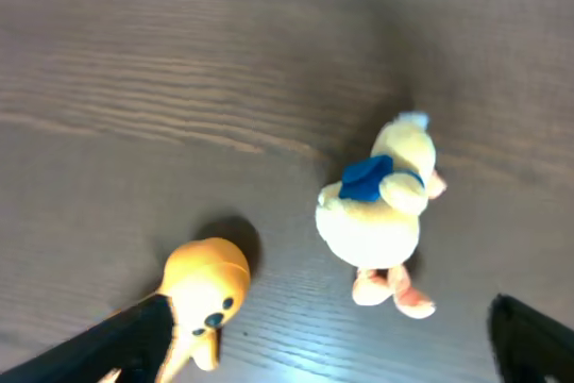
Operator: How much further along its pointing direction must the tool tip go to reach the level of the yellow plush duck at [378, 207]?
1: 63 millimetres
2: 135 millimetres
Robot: 2: 135 millimetres
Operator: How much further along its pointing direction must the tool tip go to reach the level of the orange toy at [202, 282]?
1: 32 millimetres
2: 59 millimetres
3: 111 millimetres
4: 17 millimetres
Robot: 3: 111 millimetres
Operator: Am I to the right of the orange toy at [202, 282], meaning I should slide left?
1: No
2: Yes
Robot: 2: Yes
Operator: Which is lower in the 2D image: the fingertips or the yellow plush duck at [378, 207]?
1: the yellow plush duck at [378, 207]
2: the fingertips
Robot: 2: the fingertips
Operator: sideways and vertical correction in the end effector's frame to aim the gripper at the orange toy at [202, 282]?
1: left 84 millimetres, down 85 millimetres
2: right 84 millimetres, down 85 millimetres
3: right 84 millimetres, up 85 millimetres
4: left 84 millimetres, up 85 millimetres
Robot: 1: left 84 millimetres, down 85 millimetres
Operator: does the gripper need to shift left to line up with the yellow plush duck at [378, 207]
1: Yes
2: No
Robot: 2: No
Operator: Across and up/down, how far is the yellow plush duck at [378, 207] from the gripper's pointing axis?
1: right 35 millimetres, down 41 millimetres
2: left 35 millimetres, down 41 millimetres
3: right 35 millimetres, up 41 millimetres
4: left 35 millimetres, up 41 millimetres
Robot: 1: right 35 millimetres, down 41 millimetres
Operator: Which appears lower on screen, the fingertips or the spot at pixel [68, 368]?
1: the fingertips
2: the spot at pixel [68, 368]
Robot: 2: the spot at pixel [68, 368]
